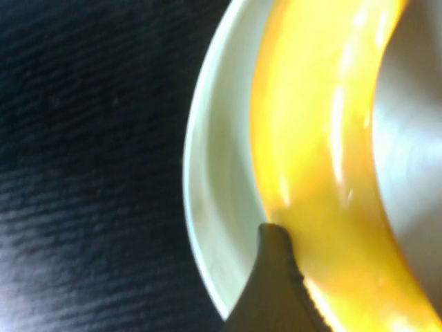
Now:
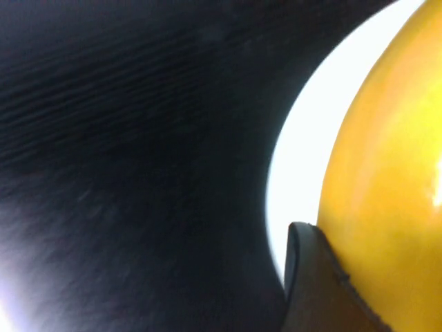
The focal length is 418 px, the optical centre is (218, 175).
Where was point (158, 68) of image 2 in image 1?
[45, 47]
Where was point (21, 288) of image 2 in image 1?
out of view
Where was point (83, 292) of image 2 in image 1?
out of view
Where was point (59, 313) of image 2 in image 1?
out of view
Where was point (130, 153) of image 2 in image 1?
[17, 167]
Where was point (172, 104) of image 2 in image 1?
[70, 96]
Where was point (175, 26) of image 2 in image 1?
out of view
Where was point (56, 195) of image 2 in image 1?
out of view
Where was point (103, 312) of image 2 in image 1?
out of view
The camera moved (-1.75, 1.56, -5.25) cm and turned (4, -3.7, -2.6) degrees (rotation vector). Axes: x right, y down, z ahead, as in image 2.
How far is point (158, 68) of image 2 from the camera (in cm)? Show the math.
In image 1: (45, 47)
Lens distortion: small
With the camera's turn undone = (45, 47) rotated by (-4, 3.7, 2.6) degrees = (84, 74)
Disparity in x = 84 − 158 = -74 px
Pixels from centre = 84 − 218 = -134 px
Depth = (focal length × move right − pixels from centre × move ahead) / disparity = (418 × (-1.75) − (-134) × (-5.25)) / (-74) = (-731.5 − 703.5) / (-74) = -1435 / (-74) = 19.4 cm
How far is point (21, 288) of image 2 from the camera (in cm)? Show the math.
In image 1: out of view, so can't triangulate
Estimated depth ≈ 21.9 cm
